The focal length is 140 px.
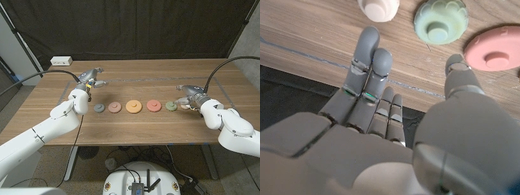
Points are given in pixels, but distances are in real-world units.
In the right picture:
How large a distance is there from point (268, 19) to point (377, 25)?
0.222 m

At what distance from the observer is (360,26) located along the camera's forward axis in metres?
0.235

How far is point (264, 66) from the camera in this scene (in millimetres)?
581

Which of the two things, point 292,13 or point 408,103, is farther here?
point 408,103

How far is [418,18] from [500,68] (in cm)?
14.4

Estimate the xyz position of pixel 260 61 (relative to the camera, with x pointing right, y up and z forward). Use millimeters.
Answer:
(-481, 124, 523)

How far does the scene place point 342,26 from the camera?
24.5cm

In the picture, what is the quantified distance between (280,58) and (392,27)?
0.419m

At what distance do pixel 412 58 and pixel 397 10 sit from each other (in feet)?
0.395

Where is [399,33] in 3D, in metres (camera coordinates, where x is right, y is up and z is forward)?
(0.016, 0.095, 0.228)

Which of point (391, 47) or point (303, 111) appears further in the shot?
point (303, 111)

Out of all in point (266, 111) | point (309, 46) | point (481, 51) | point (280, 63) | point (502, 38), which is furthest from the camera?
point (266, 111)

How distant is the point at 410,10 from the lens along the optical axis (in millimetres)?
185

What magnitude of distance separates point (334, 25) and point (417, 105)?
442 millimetres

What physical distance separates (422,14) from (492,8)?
7.7 centimetres

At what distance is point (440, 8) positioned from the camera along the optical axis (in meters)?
0.156

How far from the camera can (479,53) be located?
8.03 inches

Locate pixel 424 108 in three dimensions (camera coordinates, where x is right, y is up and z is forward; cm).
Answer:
(15.2, -4.3, 61.9)

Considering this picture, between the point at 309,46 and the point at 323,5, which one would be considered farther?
the point at 309,46

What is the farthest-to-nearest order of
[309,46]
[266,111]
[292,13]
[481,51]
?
[266,111] → [309,46] → [292,13] → [481,51]

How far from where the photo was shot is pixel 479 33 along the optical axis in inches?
7.64

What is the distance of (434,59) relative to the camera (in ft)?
0.893

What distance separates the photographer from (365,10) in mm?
167
